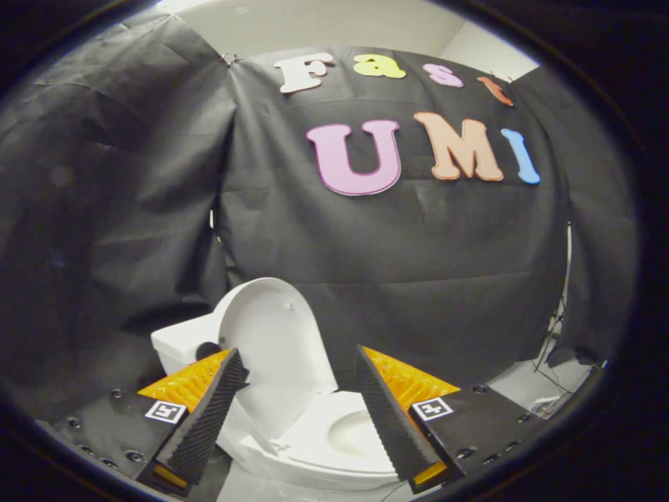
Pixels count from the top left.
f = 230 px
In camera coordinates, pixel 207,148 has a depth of 60.9 cm.
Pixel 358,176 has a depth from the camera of 71.7 cm.
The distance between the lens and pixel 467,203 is 69.4 cm.
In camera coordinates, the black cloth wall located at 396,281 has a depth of 72.6 cm.
